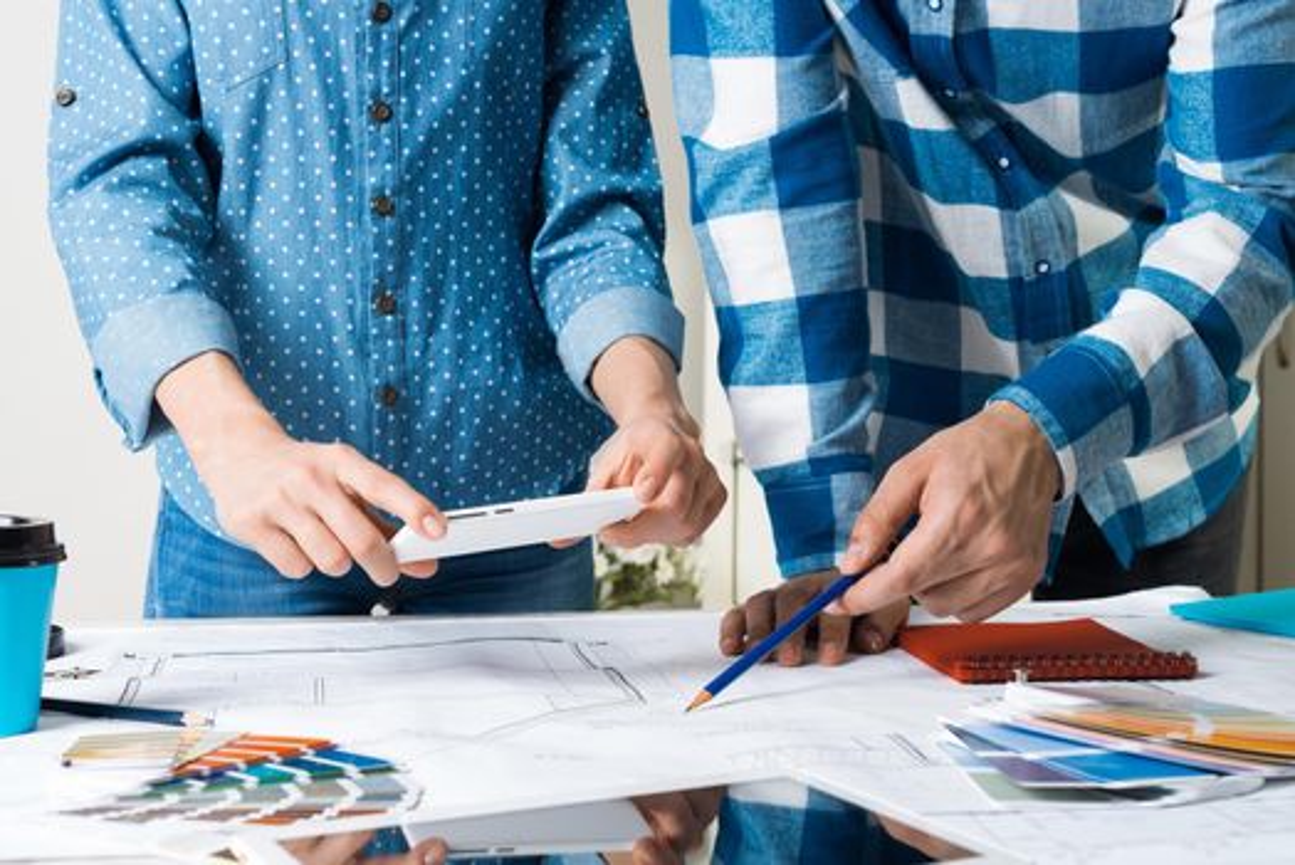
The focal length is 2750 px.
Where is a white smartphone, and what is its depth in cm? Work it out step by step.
Pixel: (520, 525)
Endpoints: (391, 547), (638, 502)
Apparent size = sqrt((638 - 391)**2 + (547 - 502)**2) = 251 px
Real size ~ 14.2 cm
Distance = focal length * real size / apparent size = 2750 * 14.2 / 251 = 155.6 cm
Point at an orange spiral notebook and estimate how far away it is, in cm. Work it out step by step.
Pixel: (1041, 653)
Endpoints: (900, 646), (1194, 661)
Apparent size = sqrt((1194 - 900)**2 + (661 - 646)**2) = 294 px
Real size ~ 17.9 cm
Distance = focal length * real size / apparent size = 2750 * 17.9 / 294 = 167.4 cm
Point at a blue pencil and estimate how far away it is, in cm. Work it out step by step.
Pixel: (772, 641)
Endpoints: (685, 713), (861, 574)
Apparent size = sqrt((861 - 685)**2 + (713 - 574)**2) = 224 px
Real size ~ 12.9 cm
Distance = focal length * real size / apparent size = 2750 * 12.9 / 224 = 158.4 cm
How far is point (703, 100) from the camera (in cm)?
190.6
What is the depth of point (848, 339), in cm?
186.4
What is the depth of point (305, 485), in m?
1.56
